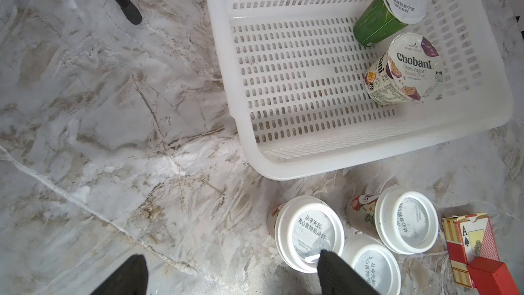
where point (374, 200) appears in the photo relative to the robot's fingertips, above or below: above
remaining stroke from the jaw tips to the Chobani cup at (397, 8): 0.256 metres
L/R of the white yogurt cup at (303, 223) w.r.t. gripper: right
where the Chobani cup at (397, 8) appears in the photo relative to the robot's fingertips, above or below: above
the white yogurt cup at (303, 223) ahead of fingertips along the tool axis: 0.094 metres
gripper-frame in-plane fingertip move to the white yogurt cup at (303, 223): right by 0.072 metres and down by 0.077 metres
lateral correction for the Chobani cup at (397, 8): right
